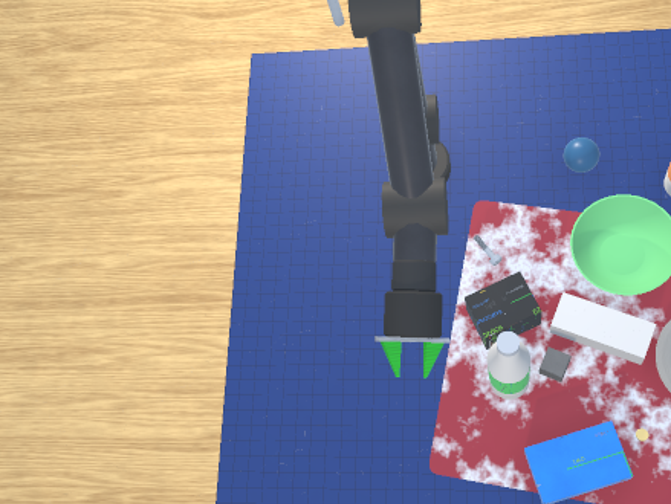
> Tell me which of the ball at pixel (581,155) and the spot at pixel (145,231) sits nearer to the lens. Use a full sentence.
The nearer to the camera, of the ball at pixel (581,155) and the spot at pixel (145,231), is the ball at pixel (581,155).
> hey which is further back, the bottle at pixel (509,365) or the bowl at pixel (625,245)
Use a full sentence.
For the bottle at pixel (509,365) versus the bowl at pixel (625,245), the deeper object is the bowl.
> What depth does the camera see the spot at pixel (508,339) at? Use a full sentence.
From the look of it, the spot at pixel (508,339) is 1.18 m from the camera.
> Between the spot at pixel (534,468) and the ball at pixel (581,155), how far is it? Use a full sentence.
As the crow flies, the ball at pixel (581,155) to the spot at pixel (534,468) is 0.49 m.
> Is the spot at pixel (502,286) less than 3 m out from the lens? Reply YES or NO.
YES.
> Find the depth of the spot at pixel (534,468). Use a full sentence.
The spot at pixel (534,468) lies at roughly 1.30 m from the camera.
